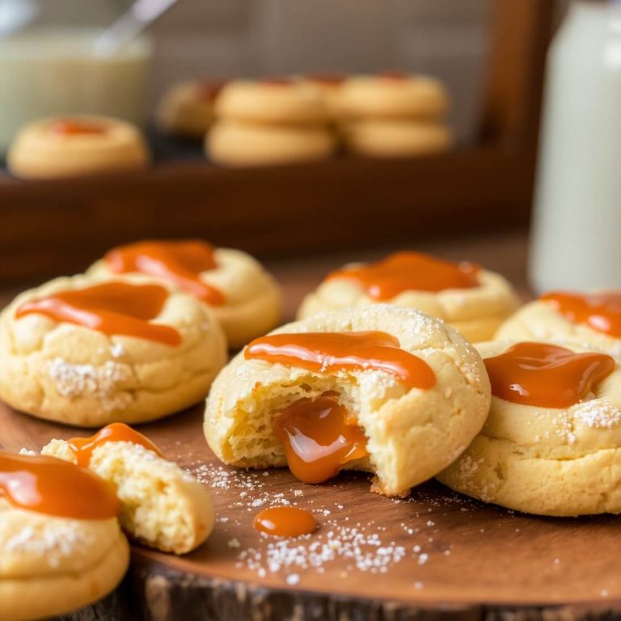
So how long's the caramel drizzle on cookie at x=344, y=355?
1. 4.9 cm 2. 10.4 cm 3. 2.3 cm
1. 4.9 cm
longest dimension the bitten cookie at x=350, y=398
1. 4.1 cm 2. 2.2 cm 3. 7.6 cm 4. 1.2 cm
3. 7.6 cm
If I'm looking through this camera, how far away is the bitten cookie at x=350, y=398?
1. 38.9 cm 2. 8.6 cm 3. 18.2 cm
1. 38.9 cm
